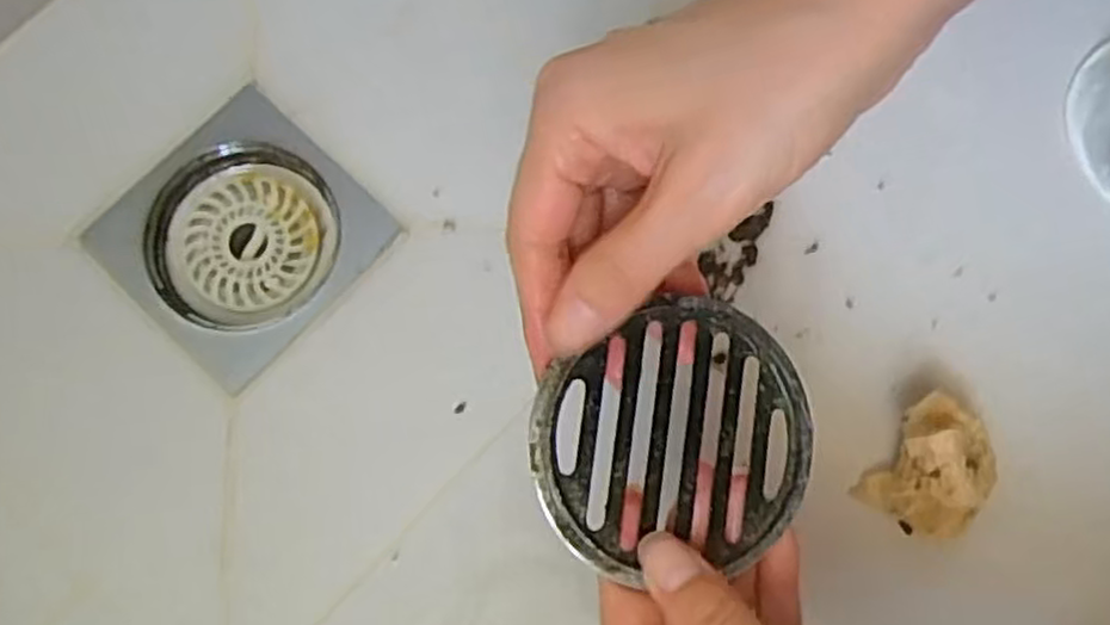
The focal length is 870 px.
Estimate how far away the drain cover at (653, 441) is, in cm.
24.0
